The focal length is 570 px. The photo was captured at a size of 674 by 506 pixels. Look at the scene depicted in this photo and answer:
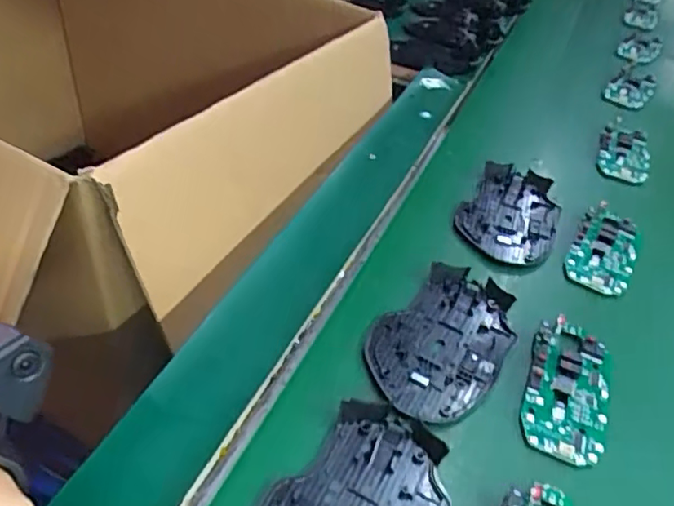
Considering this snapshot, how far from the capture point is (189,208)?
466 mm

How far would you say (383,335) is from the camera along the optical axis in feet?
1.135

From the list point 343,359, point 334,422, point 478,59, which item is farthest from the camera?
point 478,59

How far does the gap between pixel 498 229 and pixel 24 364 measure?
12.83 inches

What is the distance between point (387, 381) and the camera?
322mm

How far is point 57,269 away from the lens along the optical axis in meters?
0.367

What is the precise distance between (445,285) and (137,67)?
0.514m

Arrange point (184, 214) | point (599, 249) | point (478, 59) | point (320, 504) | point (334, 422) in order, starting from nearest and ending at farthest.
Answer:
point (320, 504), point (334, 422), point (599, 249), point (184, 214), point (478, 59)

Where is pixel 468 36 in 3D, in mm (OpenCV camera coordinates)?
(142, -233, 617)

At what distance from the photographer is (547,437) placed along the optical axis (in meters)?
0.309

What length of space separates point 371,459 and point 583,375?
0.140 meters

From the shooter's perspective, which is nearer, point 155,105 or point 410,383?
point 410,383

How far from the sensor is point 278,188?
0.434 meters

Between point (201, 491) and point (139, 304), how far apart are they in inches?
6.24

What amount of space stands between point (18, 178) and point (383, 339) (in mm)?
224

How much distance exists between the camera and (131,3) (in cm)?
62.0

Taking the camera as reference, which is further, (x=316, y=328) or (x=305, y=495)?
(x=316, y=328)

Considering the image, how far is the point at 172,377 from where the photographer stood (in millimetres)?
304

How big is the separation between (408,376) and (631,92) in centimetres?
46.0

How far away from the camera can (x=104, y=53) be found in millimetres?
701

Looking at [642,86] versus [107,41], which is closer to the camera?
[642,86]

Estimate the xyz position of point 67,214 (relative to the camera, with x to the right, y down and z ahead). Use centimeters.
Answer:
(-15.7, -2.3, 33.4)

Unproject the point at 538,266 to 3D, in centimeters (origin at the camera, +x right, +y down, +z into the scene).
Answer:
(14.4, 1.0, 41.0)
